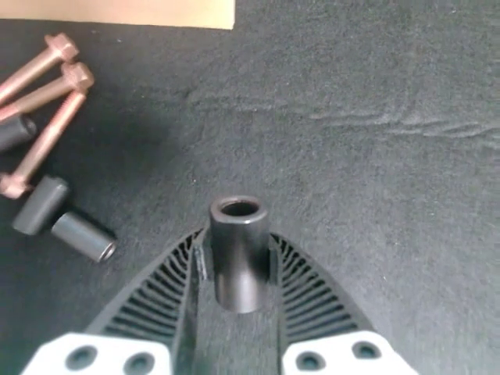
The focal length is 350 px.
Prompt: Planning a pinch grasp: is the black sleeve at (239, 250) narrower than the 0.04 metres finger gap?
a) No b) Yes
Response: b) Yes

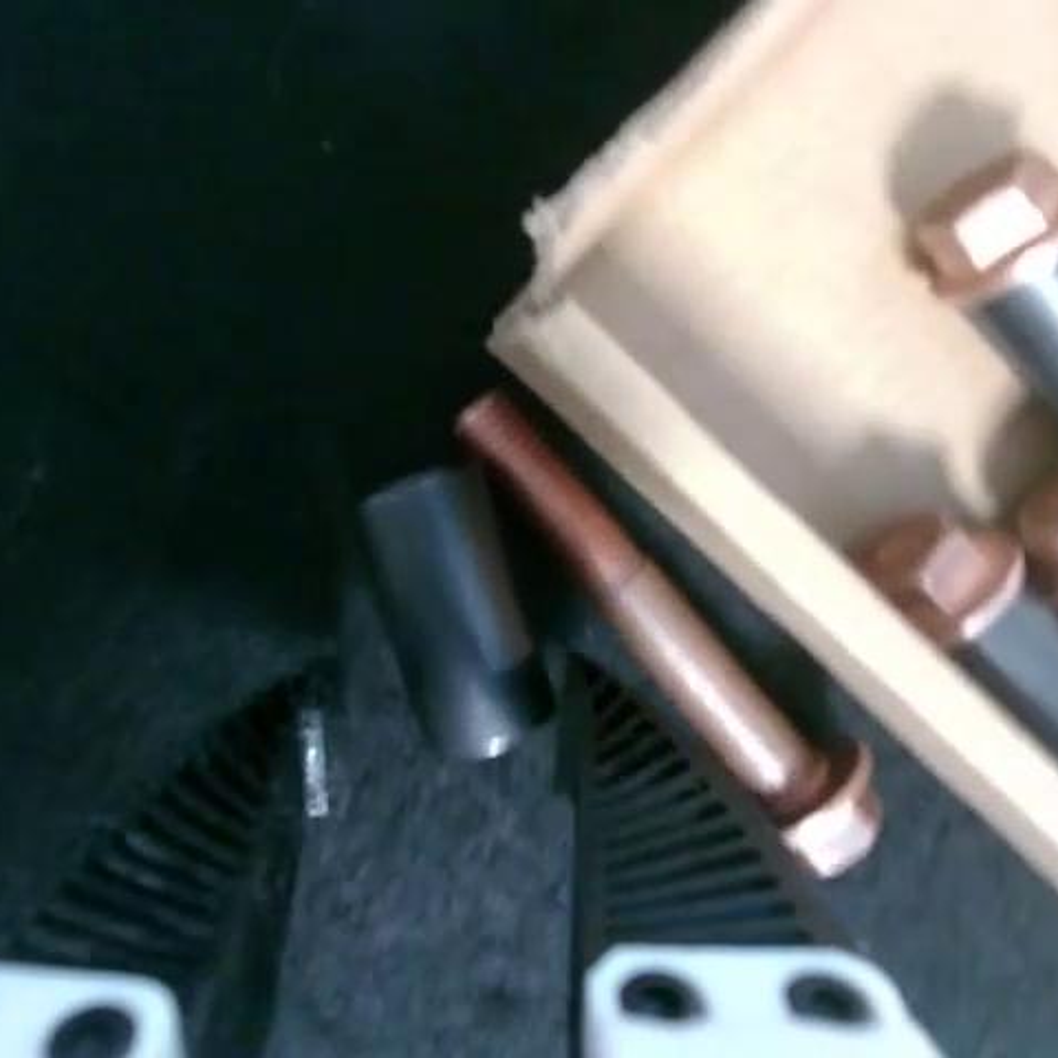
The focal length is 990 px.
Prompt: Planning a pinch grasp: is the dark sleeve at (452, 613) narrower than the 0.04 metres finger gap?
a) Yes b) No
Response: a) Yes

